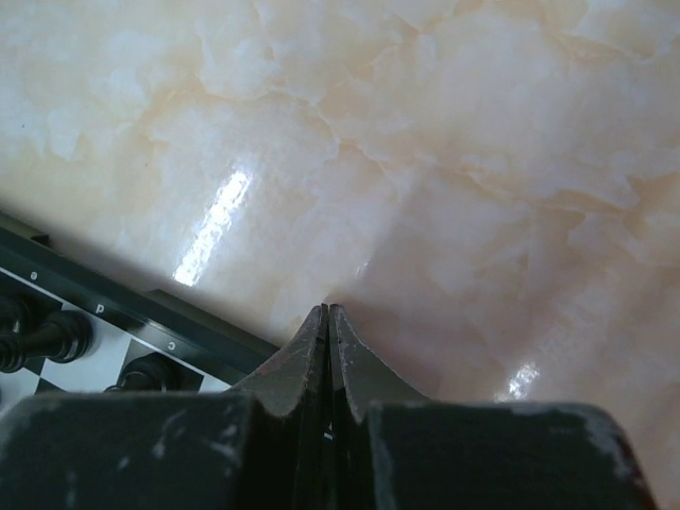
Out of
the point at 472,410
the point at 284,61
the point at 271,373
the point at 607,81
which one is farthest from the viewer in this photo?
the point at 284,61

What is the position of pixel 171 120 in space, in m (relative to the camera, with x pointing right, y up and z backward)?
(-0.065, 0.054, -0.161)

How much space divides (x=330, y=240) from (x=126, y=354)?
90 mm

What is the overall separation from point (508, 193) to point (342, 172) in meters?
0.057

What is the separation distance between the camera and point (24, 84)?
174 mm

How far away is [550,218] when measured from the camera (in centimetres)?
13.6

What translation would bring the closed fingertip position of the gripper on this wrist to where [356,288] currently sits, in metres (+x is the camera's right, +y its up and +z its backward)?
(0.010, 0.009, -0.001)

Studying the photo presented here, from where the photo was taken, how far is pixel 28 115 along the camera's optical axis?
17.4 centimetres

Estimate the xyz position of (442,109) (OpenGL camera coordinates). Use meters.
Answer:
(0.035, 0.050, -0.140)

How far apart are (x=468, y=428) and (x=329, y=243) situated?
0.121m

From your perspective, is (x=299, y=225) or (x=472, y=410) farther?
(x=299, y=225)

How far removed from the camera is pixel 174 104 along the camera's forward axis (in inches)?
6.31

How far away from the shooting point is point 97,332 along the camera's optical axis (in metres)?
0.160

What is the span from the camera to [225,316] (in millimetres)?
161

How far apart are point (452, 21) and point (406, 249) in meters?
0.078

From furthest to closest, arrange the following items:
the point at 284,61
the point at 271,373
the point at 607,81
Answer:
the point at 284,61
the point at 607,81
the point at 271,373

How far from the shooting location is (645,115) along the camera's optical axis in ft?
0.421

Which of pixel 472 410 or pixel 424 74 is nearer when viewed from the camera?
pixel 472 410

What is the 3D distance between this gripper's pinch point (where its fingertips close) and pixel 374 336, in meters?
0.018

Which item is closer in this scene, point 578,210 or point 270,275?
point 578,210

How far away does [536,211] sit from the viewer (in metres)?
0.136

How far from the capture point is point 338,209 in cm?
15.0

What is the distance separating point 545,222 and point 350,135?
7.2 centimetres

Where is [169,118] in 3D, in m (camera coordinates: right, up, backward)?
(-0.066, 0.055, -0.161)

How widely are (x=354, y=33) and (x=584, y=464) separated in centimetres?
14.9

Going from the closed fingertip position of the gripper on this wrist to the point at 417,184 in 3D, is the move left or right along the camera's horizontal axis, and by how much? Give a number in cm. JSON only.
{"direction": "right", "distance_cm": 3.0}

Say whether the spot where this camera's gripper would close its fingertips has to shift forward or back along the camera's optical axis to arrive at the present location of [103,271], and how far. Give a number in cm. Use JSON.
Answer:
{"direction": "forward", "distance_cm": 2.2}
